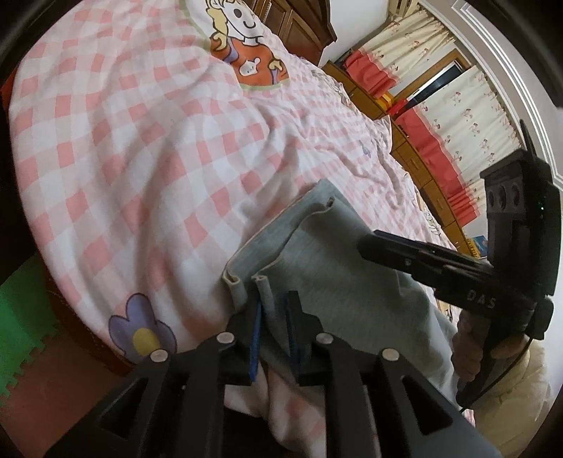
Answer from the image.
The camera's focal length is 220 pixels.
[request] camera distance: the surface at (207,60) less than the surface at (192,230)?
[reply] No
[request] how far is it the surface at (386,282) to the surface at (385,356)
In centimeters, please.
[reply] 10.1
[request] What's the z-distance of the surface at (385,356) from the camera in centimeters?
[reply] 6.4
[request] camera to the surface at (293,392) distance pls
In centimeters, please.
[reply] 11.5
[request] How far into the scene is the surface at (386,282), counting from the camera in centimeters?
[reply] 15.2
